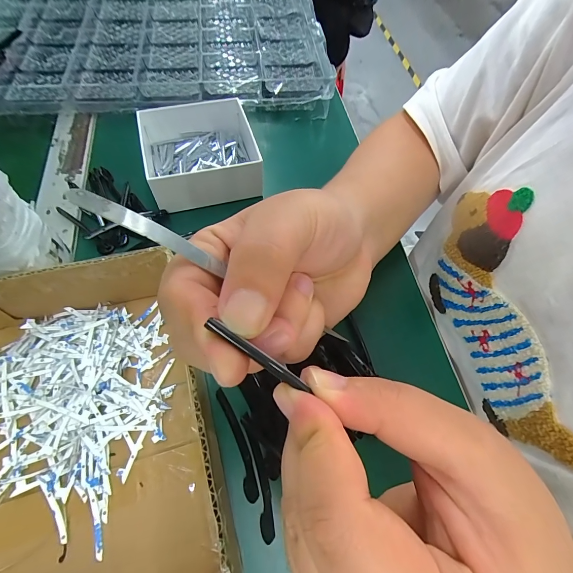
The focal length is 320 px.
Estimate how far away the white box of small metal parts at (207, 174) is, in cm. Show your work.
Opposite edges: (143, 164), (257, 146)
Actual size ≈ 11.6 cm
Apparent size = √((257 − 143)² + (164 − 146)²) = 115 px
Distance = focal length × actual size / apparent size = 320 × 11.6 / 115 = 32.3 cm
